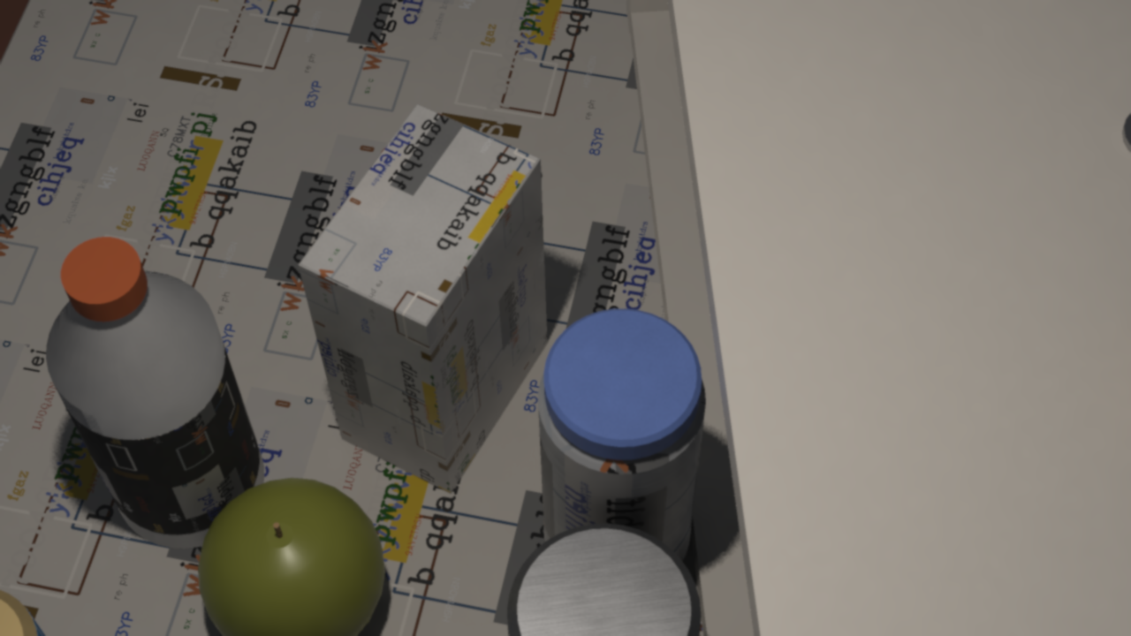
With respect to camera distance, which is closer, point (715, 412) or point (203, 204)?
point (715, 412)

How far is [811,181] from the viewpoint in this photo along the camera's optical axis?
0.70 m

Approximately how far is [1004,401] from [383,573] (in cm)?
28.1

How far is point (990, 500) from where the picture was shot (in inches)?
24.81

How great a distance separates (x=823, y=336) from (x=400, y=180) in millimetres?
191

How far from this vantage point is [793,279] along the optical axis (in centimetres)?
67.6

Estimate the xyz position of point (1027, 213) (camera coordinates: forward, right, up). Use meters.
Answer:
(0.690, 0.174, 0.039)

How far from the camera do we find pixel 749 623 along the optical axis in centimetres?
79.1

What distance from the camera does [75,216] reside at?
3.025 ft

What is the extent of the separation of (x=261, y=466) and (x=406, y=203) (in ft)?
0.55

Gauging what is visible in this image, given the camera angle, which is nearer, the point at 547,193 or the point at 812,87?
the point at 812,87

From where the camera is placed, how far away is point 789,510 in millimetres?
629

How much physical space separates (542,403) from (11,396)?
0.973 ft

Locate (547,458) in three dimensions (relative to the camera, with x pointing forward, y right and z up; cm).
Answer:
(73.1, -0.7, -5.6)

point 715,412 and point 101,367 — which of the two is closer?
point 101,367

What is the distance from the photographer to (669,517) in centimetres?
75.1

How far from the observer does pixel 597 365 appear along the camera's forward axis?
0.70 m
